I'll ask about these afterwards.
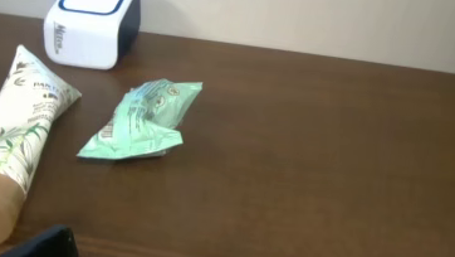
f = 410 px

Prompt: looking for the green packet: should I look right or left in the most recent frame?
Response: left

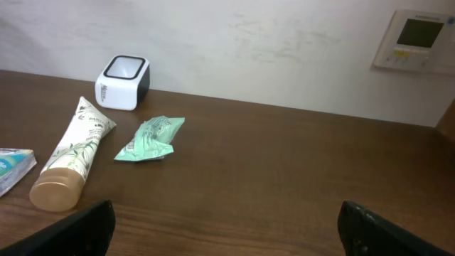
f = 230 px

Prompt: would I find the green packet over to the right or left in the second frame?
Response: left

